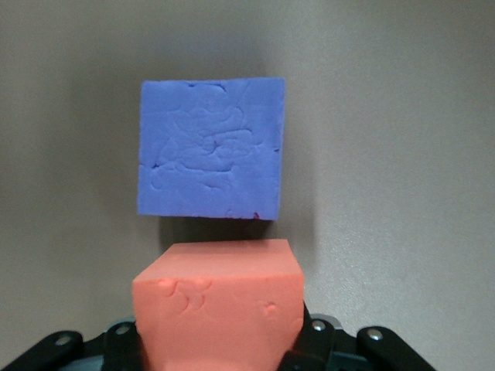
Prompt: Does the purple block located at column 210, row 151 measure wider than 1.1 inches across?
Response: yes

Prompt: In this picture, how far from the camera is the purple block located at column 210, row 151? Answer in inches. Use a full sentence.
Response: The purple block located at column 210, row 151 sits 4.8 inches from the camera.

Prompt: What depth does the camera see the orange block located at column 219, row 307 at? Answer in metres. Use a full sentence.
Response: From the lens, the orange block located at column 219, row 307 is about 0.102 metres away.

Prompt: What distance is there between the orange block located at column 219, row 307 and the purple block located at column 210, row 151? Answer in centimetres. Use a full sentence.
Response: As the crow flies, the orange block located at column 219, row 307 to the purple block located at column 210, row 151 is 6.0 centimetres.

